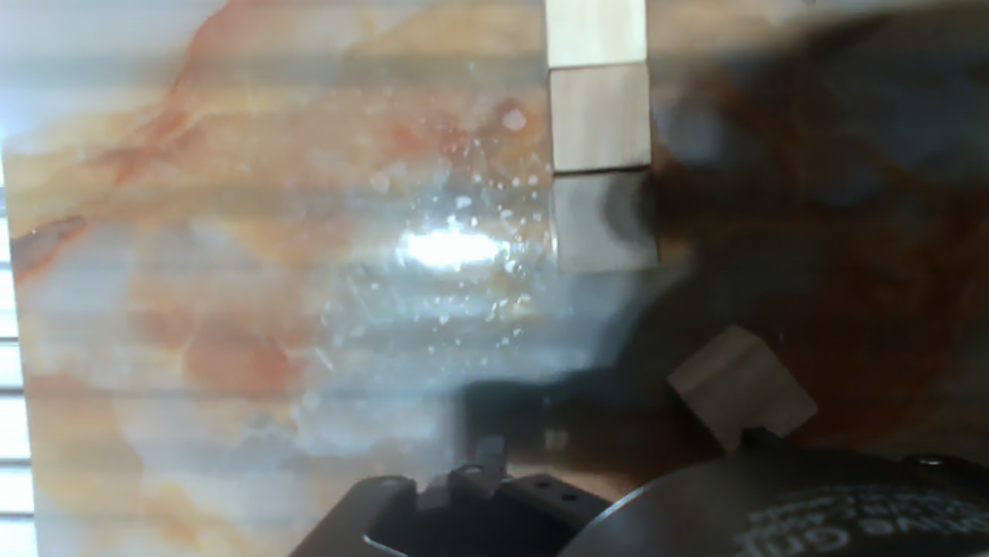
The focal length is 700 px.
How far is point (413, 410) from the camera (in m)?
0.247
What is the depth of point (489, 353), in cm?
24.4
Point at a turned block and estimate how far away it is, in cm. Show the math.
Pixel: (740, 384)
Opposite edges: (704, 426), (779, 361)
Size in pixels = √((779 − 704)² + (426 − 361)²) = 99 px
Physical size ≈ 3.0 cm
Distance = focal length × physical size ÷ size in pixels = 700 × 3.0 ÷ 99 = 21.2 cm
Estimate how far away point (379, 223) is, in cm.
24.3
